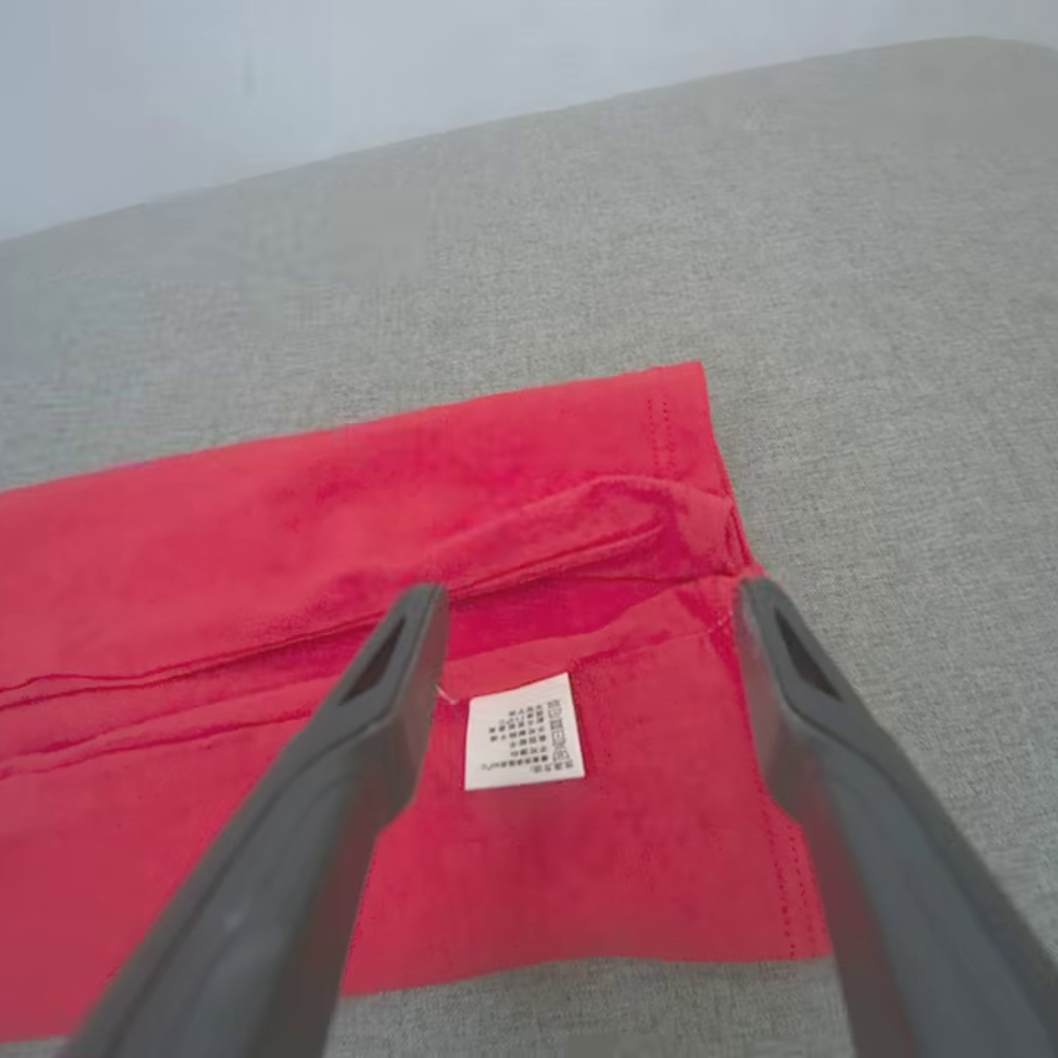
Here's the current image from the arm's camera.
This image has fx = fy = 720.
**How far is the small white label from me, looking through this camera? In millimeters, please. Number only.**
174

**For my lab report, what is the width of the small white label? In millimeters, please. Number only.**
27

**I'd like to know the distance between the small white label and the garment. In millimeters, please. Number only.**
113

